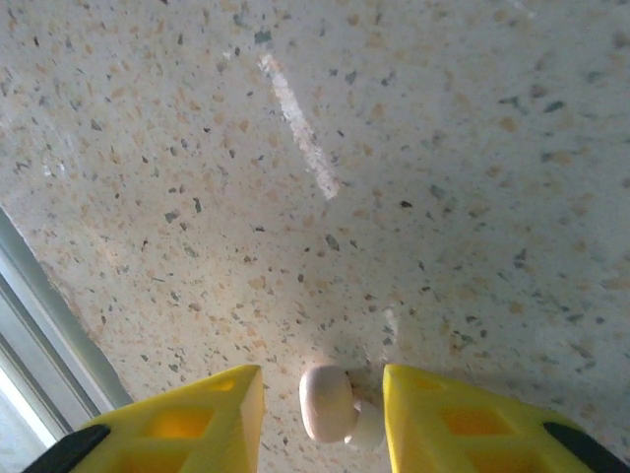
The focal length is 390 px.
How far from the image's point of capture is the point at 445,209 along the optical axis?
8.0 cm

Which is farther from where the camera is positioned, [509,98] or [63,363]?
[63,363]

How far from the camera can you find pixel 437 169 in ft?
0.26

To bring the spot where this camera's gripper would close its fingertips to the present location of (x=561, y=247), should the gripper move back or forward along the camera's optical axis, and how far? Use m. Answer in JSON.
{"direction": "back", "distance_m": 0.018}

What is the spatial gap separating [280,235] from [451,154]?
4.5 cm

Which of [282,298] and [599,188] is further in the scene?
[282,298]

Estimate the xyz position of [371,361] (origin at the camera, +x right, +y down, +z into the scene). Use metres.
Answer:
(0.015, 0.032, 0.102)

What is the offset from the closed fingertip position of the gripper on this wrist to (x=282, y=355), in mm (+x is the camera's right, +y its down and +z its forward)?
(-11, -1, 20)

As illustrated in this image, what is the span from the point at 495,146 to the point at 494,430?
5.2cm

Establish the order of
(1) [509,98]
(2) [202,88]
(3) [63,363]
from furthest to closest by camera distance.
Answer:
(3) [63,363] > (2) [202,88] > (1) [509,98]

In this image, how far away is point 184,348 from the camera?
0.13 metres

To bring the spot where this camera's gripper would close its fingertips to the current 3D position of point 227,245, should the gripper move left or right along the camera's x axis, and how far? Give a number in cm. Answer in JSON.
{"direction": "left", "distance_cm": 2.5}

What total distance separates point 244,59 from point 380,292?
2.41 inches

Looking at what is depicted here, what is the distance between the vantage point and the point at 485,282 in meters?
0.08

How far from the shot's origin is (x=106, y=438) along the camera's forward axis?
0.198 feet

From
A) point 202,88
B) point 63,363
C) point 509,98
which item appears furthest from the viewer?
point 63,363

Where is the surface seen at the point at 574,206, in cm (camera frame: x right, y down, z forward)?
(4.8, -0.6, 7.2)

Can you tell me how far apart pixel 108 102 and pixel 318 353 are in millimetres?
88

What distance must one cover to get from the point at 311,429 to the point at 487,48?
0.301ft

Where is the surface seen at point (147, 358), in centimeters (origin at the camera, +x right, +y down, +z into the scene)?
(-6.1, 4.2, 13.7)

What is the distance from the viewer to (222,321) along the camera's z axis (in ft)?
0.38

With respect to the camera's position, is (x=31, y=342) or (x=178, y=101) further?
(x=31, y=342)

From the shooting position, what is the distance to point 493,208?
77 mm

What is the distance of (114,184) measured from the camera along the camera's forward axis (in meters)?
0.11

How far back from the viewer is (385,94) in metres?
0.08

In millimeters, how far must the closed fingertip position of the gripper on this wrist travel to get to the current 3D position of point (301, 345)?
17

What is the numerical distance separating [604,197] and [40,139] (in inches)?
5.71
